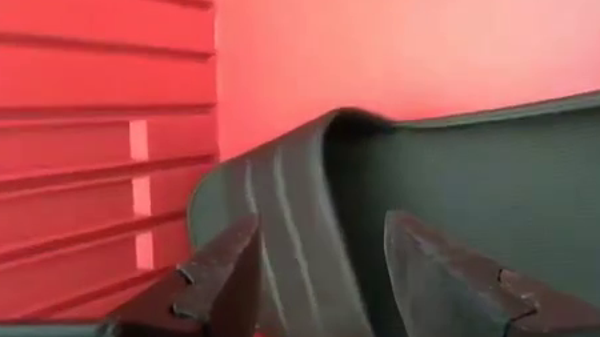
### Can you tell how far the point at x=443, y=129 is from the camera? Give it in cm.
16.6

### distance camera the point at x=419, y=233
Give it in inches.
3.6

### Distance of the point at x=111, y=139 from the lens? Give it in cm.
20.3

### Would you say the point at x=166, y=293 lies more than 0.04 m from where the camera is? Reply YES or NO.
YES

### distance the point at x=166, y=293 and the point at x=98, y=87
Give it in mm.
162

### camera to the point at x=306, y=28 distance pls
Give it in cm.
21.3

